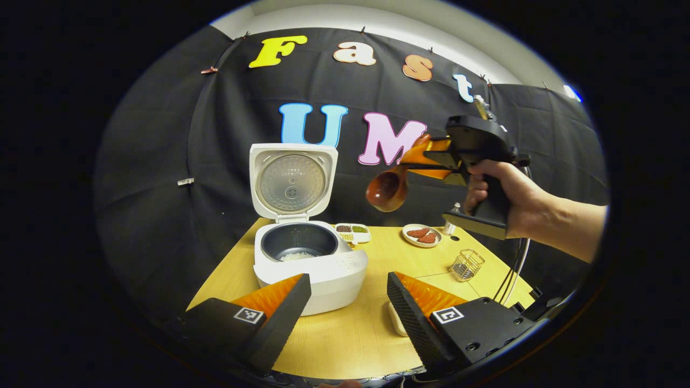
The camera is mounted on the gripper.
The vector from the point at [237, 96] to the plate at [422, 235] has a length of 119.6 cm.
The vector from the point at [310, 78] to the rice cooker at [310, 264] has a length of 84.8 cm.
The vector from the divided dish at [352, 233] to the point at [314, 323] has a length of 48.4 cm.
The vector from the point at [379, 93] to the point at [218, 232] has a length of 120.2 cm.
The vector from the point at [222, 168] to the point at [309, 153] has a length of 58.4 cm.
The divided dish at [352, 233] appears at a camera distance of 73.6 cm.
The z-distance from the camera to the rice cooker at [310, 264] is 28.6 cm.
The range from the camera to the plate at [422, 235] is 75.0 cm.
